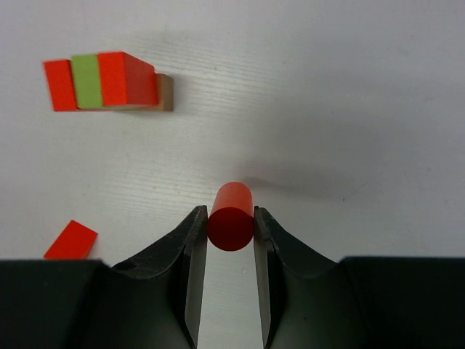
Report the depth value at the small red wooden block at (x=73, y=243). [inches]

Depth: 9.0 in.

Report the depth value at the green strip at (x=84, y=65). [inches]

Depth: 5.3 in.

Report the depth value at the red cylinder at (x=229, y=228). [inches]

Depth: 5.6 in.

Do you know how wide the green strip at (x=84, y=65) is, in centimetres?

Probably around 1.3 cm.

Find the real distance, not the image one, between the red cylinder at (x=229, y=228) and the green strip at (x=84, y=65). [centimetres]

~10.5 cm

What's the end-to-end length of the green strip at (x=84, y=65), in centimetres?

close to 2.5 cm

